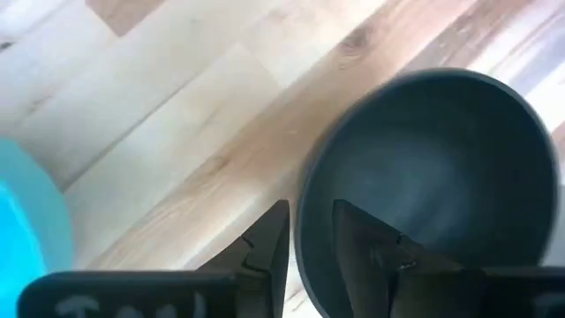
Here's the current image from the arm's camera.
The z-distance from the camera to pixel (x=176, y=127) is 18.5 cm.
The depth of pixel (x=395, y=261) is 6.2 cm.
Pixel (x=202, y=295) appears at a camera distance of 3.5 cm.
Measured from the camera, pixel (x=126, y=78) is 17.4 cm away.
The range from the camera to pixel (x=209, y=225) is 19.9 cm.
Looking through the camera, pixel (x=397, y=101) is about 17.1 cm away.
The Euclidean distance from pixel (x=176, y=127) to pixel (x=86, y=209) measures 7.8 cm.
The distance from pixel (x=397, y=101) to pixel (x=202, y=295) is 16.6 cm.
